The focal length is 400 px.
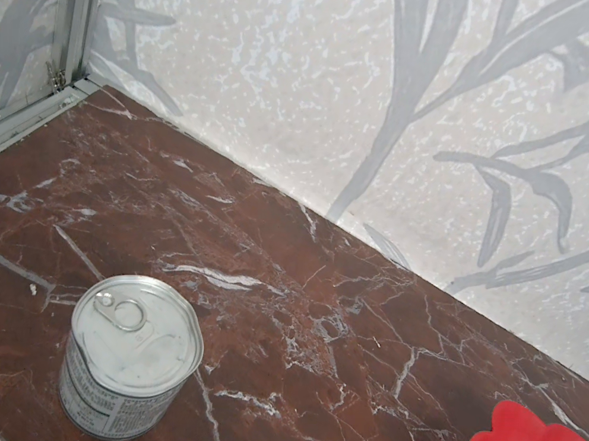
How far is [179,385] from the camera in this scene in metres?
0.211

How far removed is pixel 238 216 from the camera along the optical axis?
44.4 centimetres

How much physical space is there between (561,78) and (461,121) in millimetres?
96

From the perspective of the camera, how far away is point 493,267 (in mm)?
590

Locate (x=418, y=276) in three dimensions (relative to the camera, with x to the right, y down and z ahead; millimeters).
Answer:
(165, 74, 564)

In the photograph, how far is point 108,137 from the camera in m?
0.416

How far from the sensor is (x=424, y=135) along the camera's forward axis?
1.695ft

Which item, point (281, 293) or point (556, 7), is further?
point (556, 7)

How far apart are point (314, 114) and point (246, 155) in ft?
0.338

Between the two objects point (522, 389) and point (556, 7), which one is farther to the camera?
point (522, 389)

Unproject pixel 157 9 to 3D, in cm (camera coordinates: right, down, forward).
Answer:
(-16.3, -22.8, 48.0)

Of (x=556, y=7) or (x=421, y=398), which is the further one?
(x=556, y=7)

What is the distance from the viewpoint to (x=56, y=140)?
373mm

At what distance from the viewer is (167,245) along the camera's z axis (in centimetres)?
35.7

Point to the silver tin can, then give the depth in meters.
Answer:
(130, 358), 0.204 meters

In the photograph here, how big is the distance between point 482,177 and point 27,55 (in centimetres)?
55.3

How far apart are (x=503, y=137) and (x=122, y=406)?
48.7cm

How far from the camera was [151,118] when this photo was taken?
1.591ft
